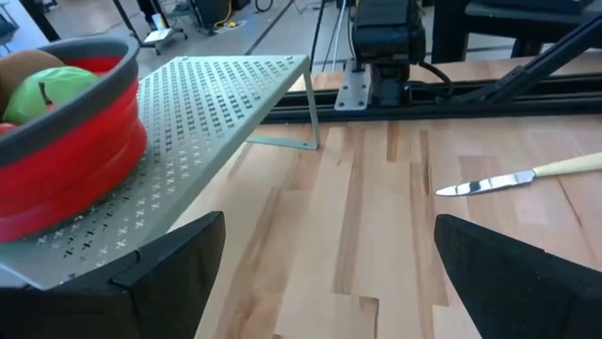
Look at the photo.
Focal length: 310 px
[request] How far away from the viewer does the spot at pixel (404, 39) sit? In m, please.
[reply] 0.376
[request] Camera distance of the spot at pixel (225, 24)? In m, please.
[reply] 3.903
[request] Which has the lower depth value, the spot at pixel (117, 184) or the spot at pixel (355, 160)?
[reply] spot at pixel (117, 184)
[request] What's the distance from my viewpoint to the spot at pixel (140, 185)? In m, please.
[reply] 0.228
